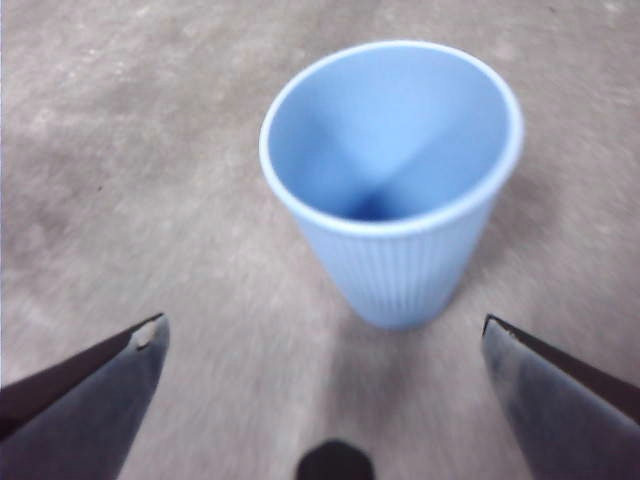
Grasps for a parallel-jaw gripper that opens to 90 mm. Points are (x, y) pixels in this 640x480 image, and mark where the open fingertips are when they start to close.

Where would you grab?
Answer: [[269, 189], [514, 164]]

